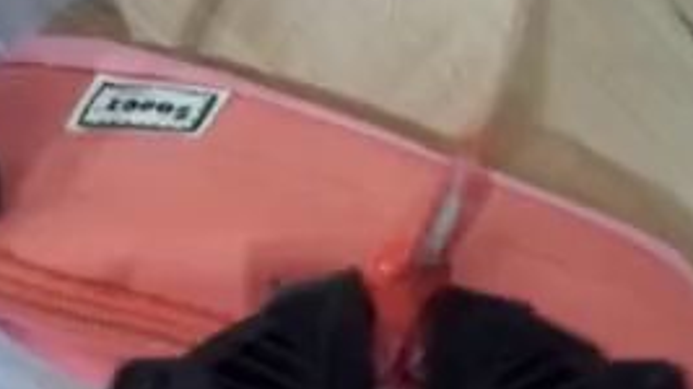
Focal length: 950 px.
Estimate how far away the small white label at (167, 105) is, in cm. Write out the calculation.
Real span: about 3.6 cm
Edges: (82, 103), (222, 107)
Apparent span = sqrt((222 - 82)^2 + (107 - 103)^2) = 140 px
Depth = focal length * real span / apparent span = 950 * 3.6 / 140 = 24.4 cm
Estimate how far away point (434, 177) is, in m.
0.237
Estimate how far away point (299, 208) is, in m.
0.224
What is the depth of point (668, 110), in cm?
25.7
